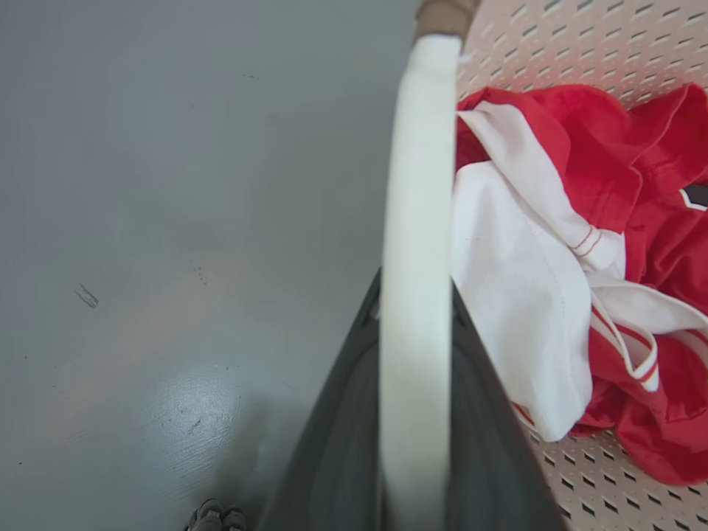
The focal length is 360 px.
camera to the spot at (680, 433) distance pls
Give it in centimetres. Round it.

~15 centimetres

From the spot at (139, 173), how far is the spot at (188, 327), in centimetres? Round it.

~14 centimetres

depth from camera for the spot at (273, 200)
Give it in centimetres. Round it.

~34 centimetres

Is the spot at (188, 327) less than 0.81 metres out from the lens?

Yes

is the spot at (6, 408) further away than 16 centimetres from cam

Yes

